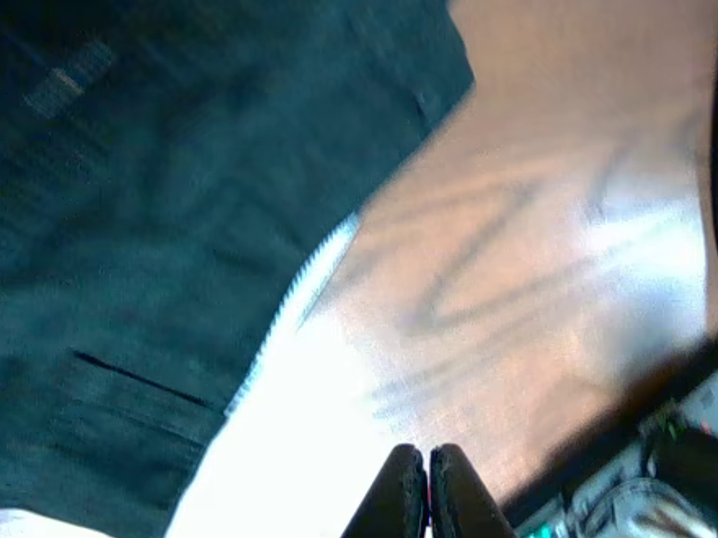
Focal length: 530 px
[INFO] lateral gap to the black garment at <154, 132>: Left 9.6 cm
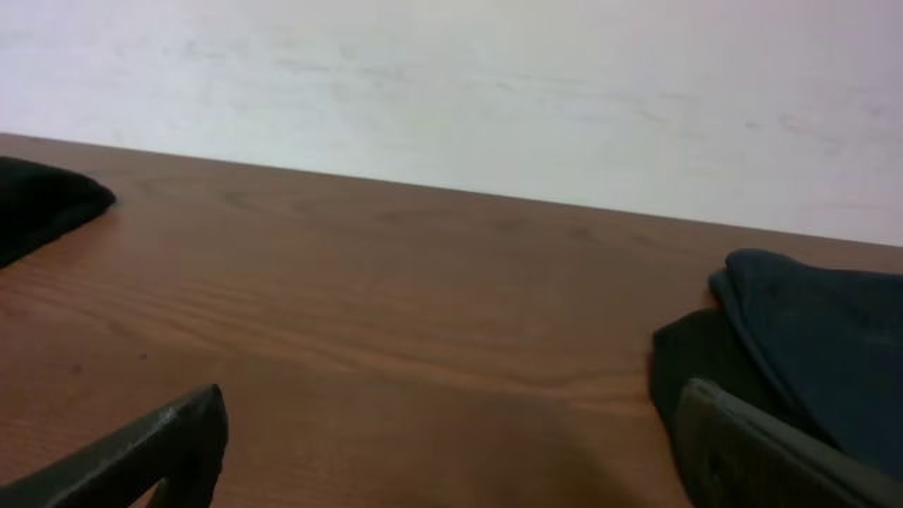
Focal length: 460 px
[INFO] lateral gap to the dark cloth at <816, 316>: Right 28.2 cm
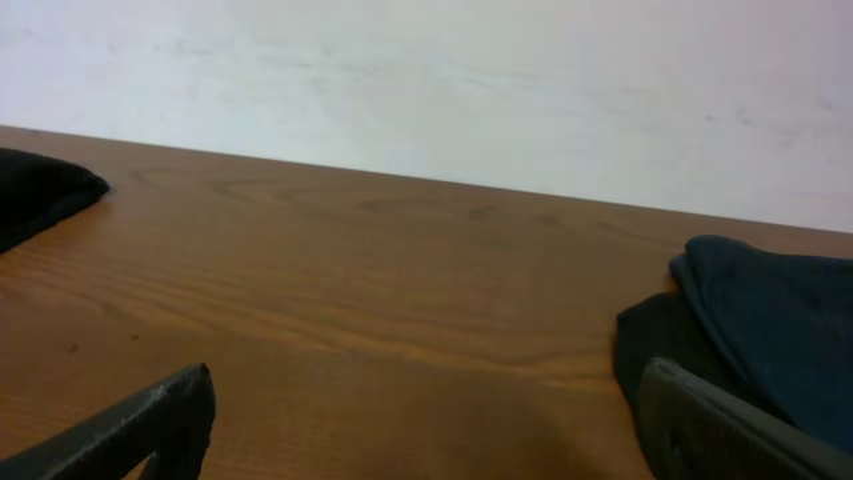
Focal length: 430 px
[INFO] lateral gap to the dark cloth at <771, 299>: Right 28.2 cm
